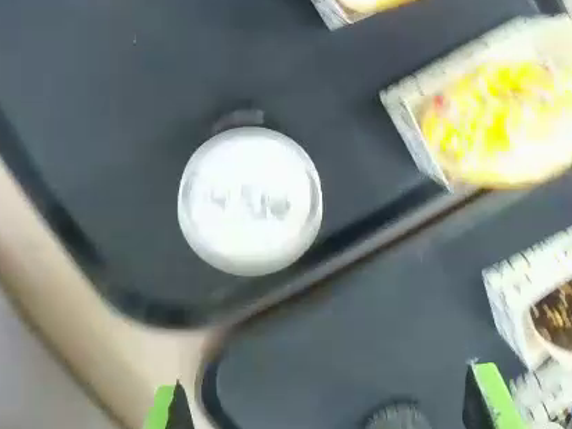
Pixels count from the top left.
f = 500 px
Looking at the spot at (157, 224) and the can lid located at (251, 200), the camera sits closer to the can lid located at (251, 200).
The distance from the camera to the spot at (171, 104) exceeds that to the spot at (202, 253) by 98 mm.
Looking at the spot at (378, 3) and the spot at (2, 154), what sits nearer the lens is the spot at (378, 3).
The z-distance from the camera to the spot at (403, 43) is 271 mm.
